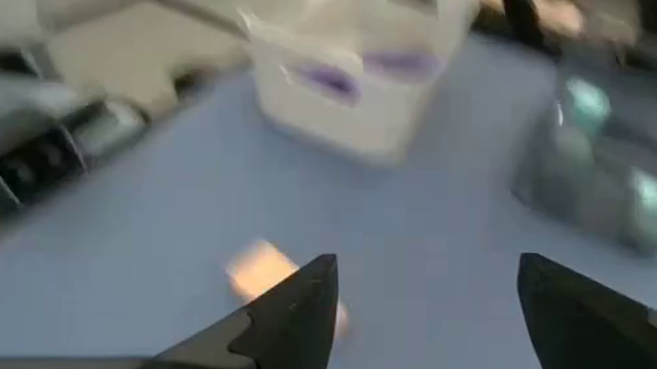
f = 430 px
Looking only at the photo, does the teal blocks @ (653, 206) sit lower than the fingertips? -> No.
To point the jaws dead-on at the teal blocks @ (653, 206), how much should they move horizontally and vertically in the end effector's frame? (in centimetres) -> Move the gripper 16.7 cm to the right and 4.8 cm down.
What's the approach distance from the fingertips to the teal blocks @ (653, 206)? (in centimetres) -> Something like 16.6 cm.
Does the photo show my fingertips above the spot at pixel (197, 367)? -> Yes.
